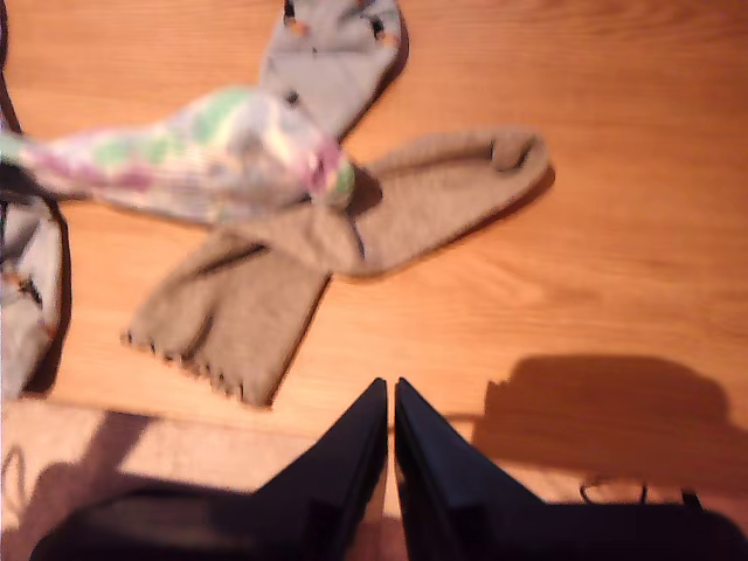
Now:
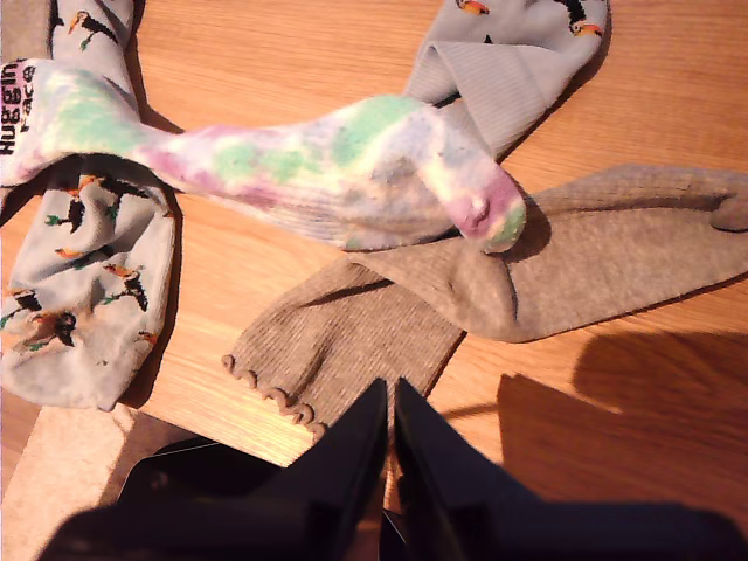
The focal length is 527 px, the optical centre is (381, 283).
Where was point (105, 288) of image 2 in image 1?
[0, 291]
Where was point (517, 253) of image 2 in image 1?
[358, 207]
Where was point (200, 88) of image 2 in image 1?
[69, 112]
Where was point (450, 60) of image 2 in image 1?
[285, 67]
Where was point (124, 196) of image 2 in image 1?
[9, 208]
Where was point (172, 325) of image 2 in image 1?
[68, 319]
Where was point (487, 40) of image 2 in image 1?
[314, 51]
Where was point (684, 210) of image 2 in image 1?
[473, 161]
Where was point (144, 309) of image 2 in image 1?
[40, 308]
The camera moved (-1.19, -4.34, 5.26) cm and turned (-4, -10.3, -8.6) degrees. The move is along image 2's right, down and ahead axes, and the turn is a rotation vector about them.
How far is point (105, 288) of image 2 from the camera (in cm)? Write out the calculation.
Match in image 1: (0, 291)
Lens distortion: small
Without the rotation = (0, 291) rotated by (4, 10.3, 8.6) degrees = (133, 210)
Disparity in y = 210 - 288 = -78 px
Pixels from centre = 210 - 283 = -73 px
Depth = (focal length * move down - pixels from centre * move ahead) / disparity = (527 * (-4.34) - (-73) * 5.26) / (-78) = (-2287.18 - (-383.98)) / (-78) = -1903.2 / (-78) = 24.4 cm
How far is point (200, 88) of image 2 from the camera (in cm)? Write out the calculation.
Match in image 1: (69, 112)
Lens distortion: small
Without the rotation = (69, 112) rotated by (4, 10.3, 8.6) degrees = (208, 50)
Disparity in y = 50 - 88 = -38 px
Pixels from centre = 50 - 283 = -233 px
Depth = (focal length * move down - pixels from centre * move ahead) / disparity = (527 * (-4.34) - (-233) * 5.26) / (-38) = (-2287.18 - (-1225.58)) / (-38) = -1061.6 / (-38) = 27.9 cm
